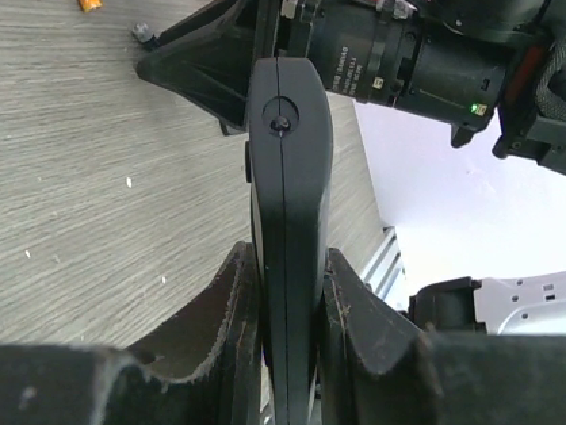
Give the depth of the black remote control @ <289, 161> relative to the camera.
Around 8.6 centimetres

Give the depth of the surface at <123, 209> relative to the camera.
Around 30.1 centimetres

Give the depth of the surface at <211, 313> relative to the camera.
Around 9.4 centimetres

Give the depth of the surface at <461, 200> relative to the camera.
Around 80.4 centimetres

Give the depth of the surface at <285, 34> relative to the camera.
Around 26.8 centimetres

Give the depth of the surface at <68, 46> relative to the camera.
Around 28.2 centimetres

